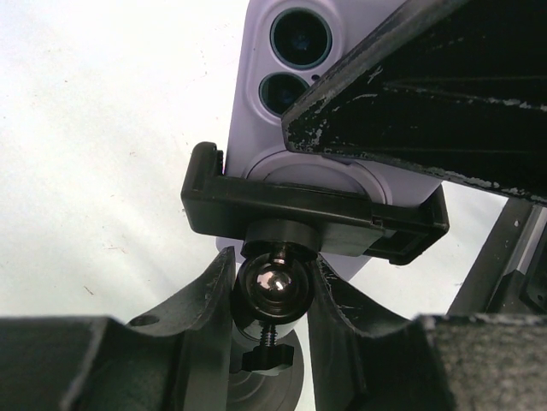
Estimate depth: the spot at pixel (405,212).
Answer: 12.0 centimeters
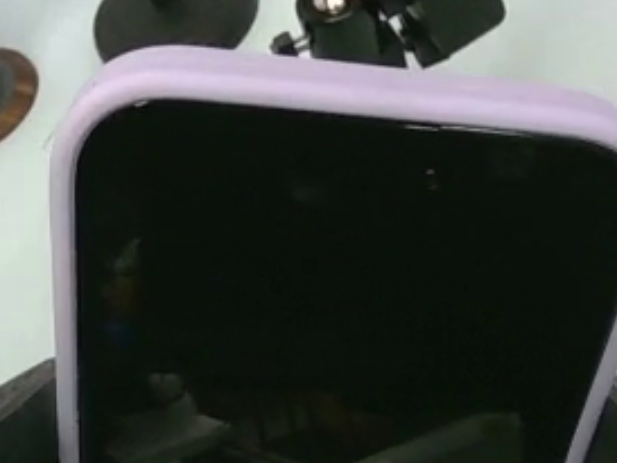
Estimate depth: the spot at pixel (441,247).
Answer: 10.5 centimeters
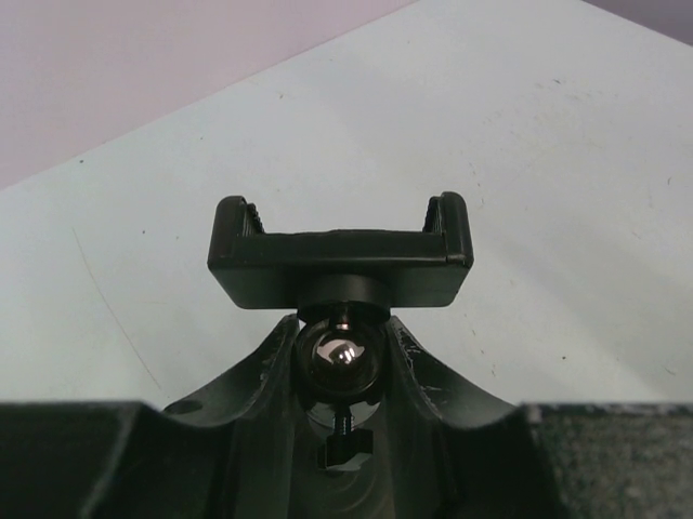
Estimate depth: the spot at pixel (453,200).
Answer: 11.3 centimeters
